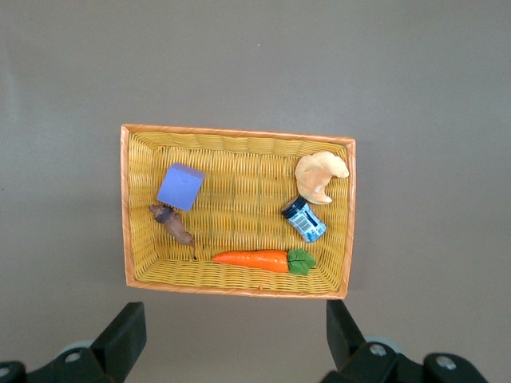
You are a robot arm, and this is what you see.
In reality, the yellow basket is 39 centimeters wide.
